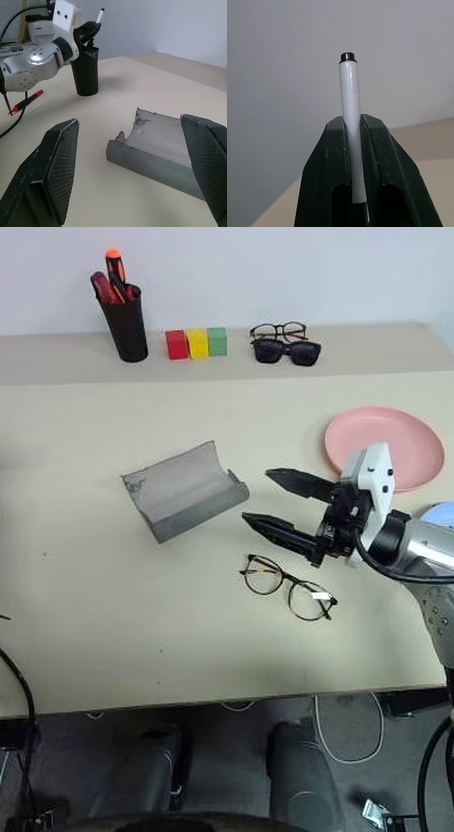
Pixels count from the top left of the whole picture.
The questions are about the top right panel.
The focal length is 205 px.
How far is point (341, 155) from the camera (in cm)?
6.6
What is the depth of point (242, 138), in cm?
81.5
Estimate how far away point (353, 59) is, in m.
0.10
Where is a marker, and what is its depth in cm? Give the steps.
Location: (351, 130)
Opposite edges: (347, 53), (357, 203)
Size in the image = sqrt((357 - 347)^2 + (203 - 53)^2) = 150 px
Physical size: about 6.9 cm
Depth = focal length * physical size / size in the image = 205 * 6.9 / 150 = 9.4 cm
